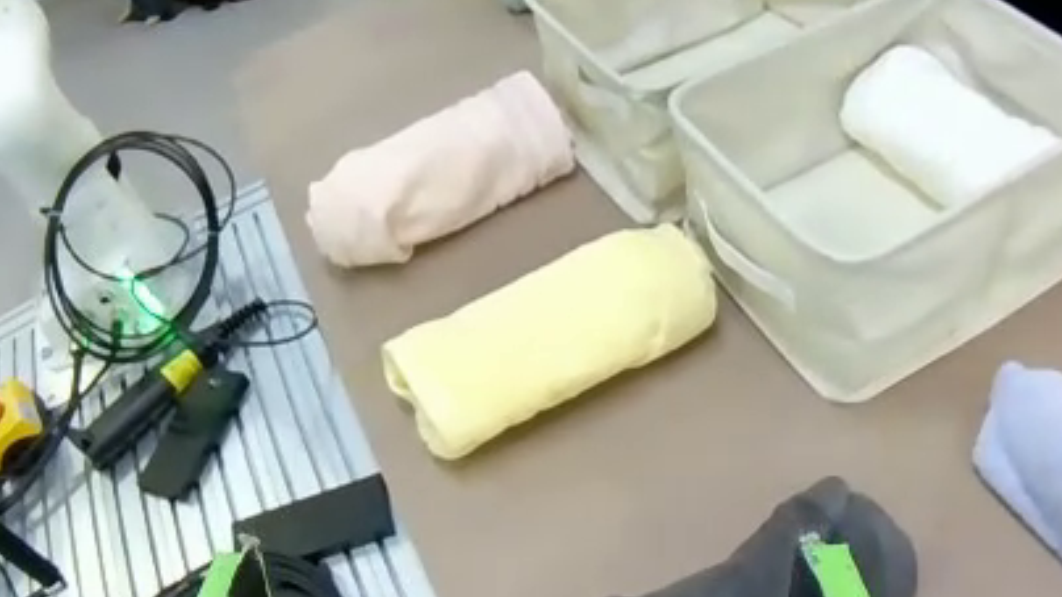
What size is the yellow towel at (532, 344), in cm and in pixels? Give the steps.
Real span: about 22.1 cm
Opposite edges: (413, 404), (704, 258)
Span in pixels = sqrt((704 - 413)^2 + (404 - 258)^2) = 326 px
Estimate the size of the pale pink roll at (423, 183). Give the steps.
Real span: about 23.0 cm
Opposite edges: (314, 238), (558, 116)
Span in pixels = sqrt((558 - 314)^2 + (238 - 116)^2) = 273 px
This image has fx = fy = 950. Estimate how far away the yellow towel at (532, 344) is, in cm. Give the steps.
Distance from the camera = focal length * real span / span in pixels = 950 * 22.1 / 326 = 64.4 cm
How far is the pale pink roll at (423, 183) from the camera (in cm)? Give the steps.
Distance from the camera = focal length * real span / span in pixels = 950 * 23.0 / 273 = 80.0 cm
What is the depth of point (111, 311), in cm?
98.3
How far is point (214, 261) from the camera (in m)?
1.052
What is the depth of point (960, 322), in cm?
59.9
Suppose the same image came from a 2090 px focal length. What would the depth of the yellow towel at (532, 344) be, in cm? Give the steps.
Distance from the camera = focal length * real span / span in pixels = 2090 * 22.1 / 326 = 141.7 cm
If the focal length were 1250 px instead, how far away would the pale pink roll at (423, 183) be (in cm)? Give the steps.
Distance from the camera = focal length * real span / span in pixels = 1250 * 23.0 / 273 = 105.3 cm
